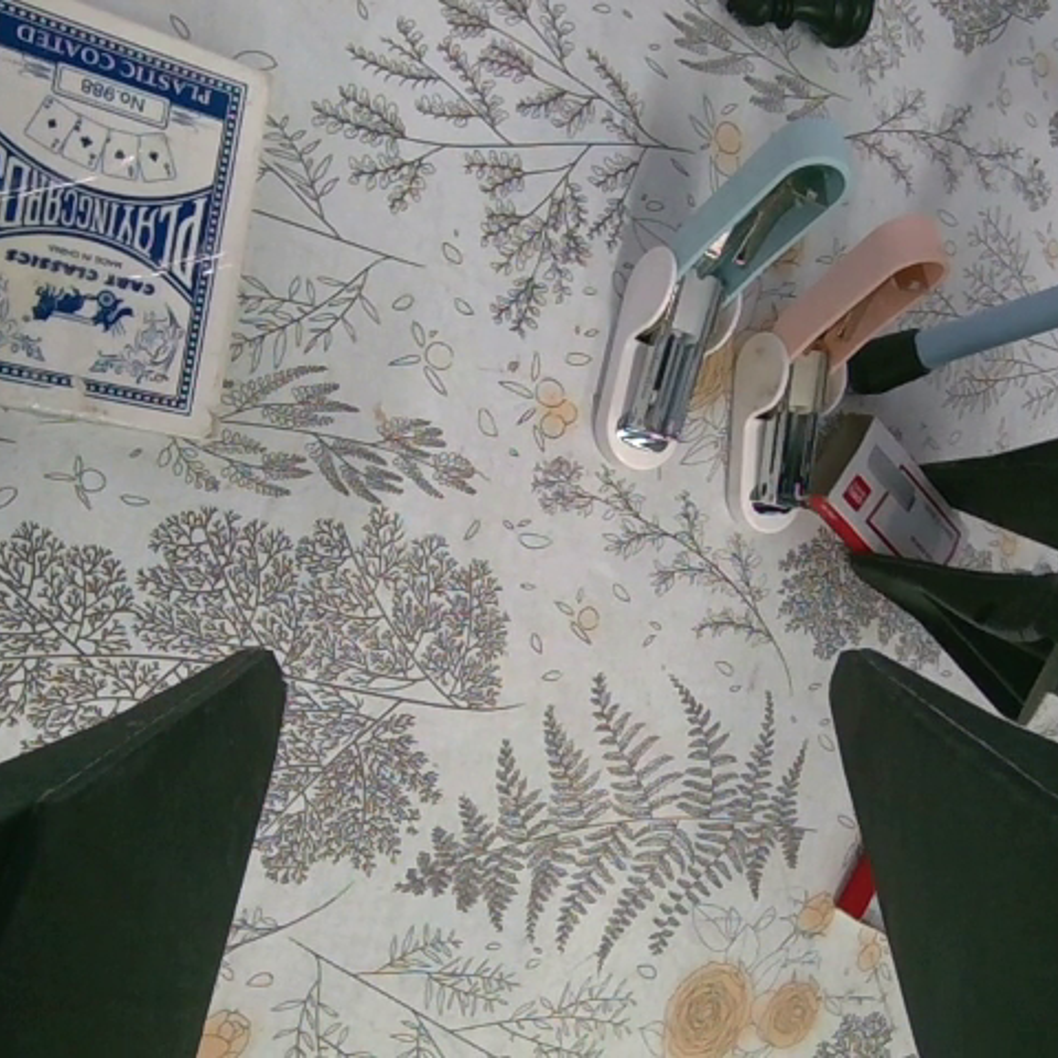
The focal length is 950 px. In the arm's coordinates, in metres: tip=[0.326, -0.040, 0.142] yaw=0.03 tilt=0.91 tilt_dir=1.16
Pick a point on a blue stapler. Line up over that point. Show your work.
Blue stapler: at (717, 276)
Going straight down, the gripper lands at: (339, 571)
Offset right in the picture ≈ 0.109 m
Offset up in the picture ≈ 0.087 m
Picture right, in the arm's axes = (cos(yaw), sin(yaw)) = (cos(0.03), sin(0.03)) = (1.000, 0.030)
Picture up, in the arm's axes = (-sin(yaw), cos(yaw)) = (-0.030, 1.000)
Move = offset right × picture right + offset up × picture up = 0.109 × (1.000, 0.030) + 0.087 × (-0.030, 1.000) = (0.106, 0.090) m
New position = tip + move = (0.326, -0.040) + (0.106, 0.090) = (0.432, 0.050) m
Distance to move = √(0.106² + 0.090²) = 0.139 m
Already lined up (within 0.02 m)? 0.139 ≥ 0.02, so no
